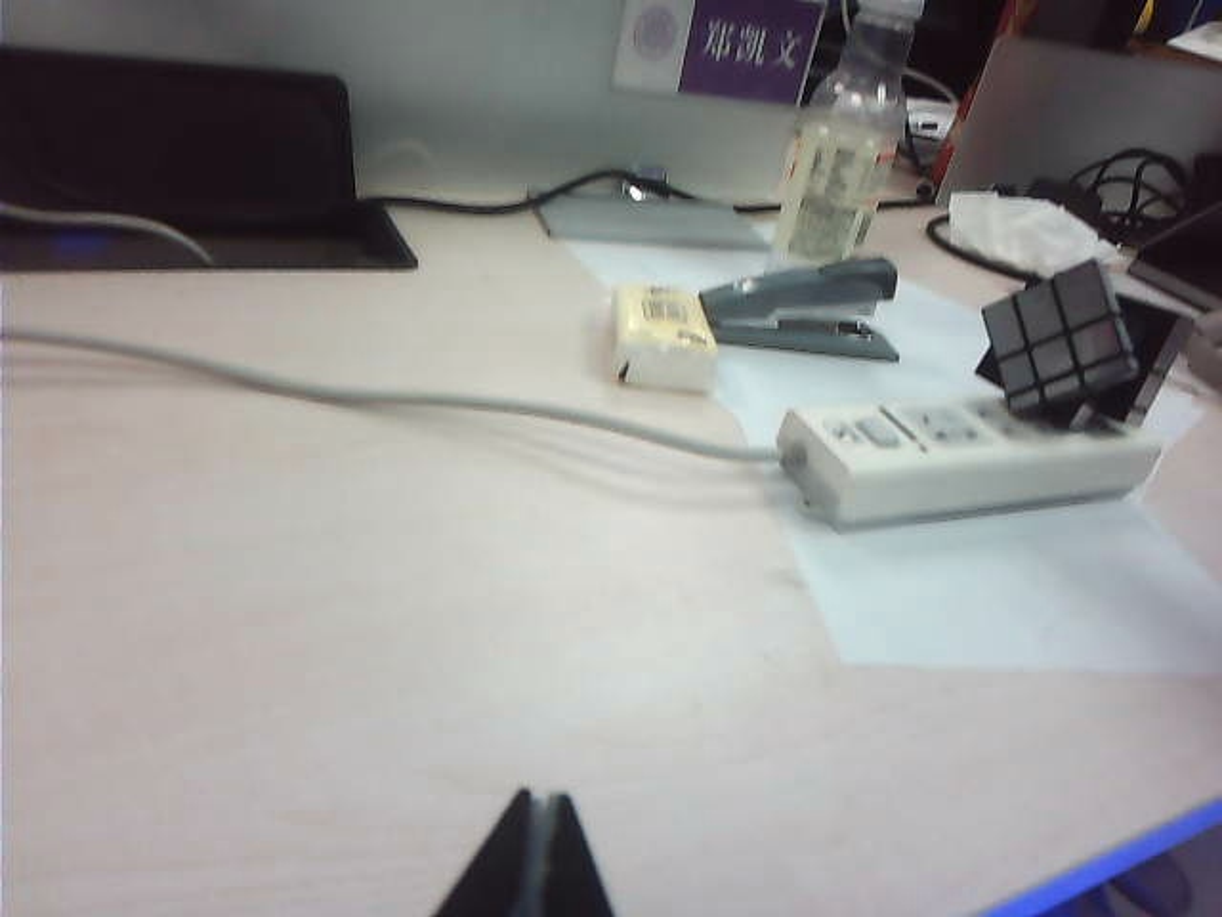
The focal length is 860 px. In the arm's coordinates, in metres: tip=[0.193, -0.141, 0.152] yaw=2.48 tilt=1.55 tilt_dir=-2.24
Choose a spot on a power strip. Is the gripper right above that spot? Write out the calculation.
Power strip: pixel (867, 463)
Where the gripper would land: below the picture
Offset right in the picture ≈ 0.125 m
Offset up in the picture ≈ 0.263 m
Picture right, in the arm's axes = (cos(yaw), sin(yaw)) = (cos(2.48), sin(2.48)) = (-0.789, 0.614)
Picture up, in the arm's axes = (-sin(yaw), cos(yaw)) = (-0.614, -0.789)
Move = offset right × picture right + offset up × picture up = 0.125 × (-0.789, 0.614) + 0.263 × (-0.614, -0.789) = (-0.260, -0.131) m
New position = tip + move = (0.193, -0.141) + (-0.260, -0.131) = (-0.067, -0.272) m
Distance to move = √((-0.260)² + (-0.131)²) = 0.291 m
Lined up (within 0.02 m)? 0.291 ≥ 0.02, so no
